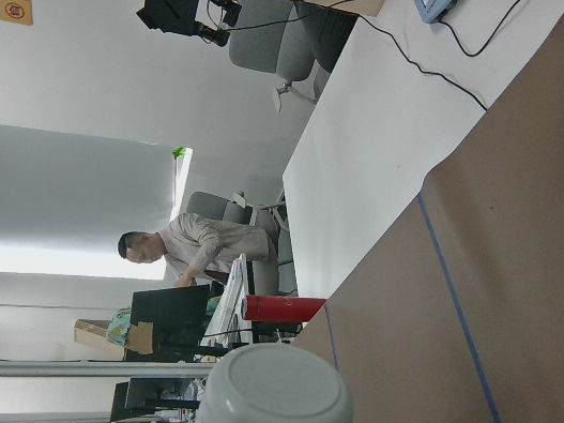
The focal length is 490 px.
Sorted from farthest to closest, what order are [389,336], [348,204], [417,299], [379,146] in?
1. [348,204]
2. [379,146]
3. [389,336]
4. [417,299]

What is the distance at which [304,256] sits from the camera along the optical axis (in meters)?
1.517

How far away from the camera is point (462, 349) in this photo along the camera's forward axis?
659 mm

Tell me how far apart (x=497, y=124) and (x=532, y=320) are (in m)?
0.242

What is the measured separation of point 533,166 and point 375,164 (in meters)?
0.582

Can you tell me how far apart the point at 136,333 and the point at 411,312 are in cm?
157.2

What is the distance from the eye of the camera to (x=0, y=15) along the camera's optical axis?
240.7 centimetres

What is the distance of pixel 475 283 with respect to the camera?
0.646 metres

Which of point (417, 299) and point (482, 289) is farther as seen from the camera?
point (417, 299)

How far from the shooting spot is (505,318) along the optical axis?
59.2 centimetres

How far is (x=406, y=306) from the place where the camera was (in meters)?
0.792

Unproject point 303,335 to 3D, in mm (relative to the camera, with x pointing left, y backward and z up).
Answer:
(-51, -1197, -297)

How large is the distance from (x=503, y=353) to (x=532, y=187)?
19.8 cm

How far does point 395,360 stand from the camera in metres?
0.810

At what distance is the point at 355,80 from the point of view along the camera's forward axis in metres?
1.280

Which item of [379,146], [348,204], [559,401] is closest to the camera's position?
[559,401]

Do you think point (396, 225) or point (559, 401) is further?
point (396, 225)

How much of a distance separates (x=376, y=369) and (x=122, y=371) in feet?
2.251

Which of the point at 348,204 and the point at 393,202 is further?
the point at 348,204

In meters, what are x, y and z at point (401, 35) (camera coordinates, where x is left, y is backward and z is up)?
(-0.264, -1.081, 0.387)

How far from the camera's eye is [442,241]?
718mm

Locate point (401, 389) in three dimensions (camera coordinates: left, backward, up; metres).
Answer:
(-0.187, -0.787, -0.278)

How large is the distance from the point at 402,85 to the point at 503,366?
651 millimetres
